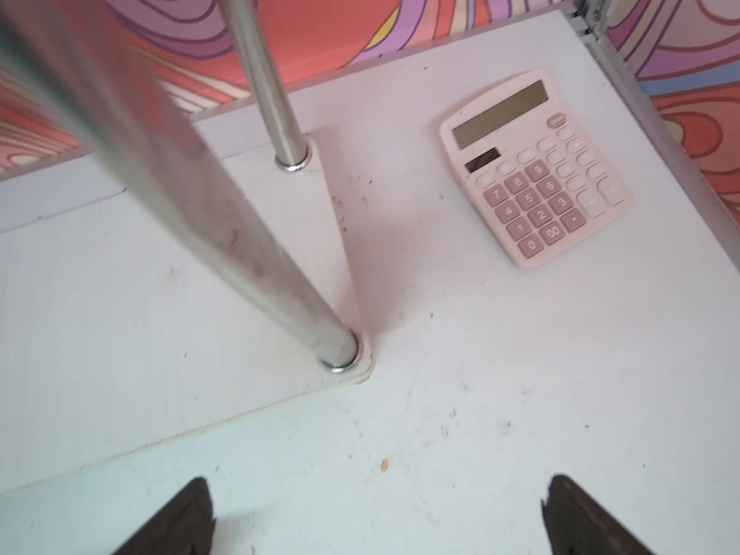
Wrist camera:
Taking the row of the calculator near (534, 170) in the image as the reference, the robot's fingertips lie below it.
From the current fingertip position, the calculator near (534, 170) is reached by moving 141 millimetres to the right, 27 millimetres up and 282 millimetres forward.
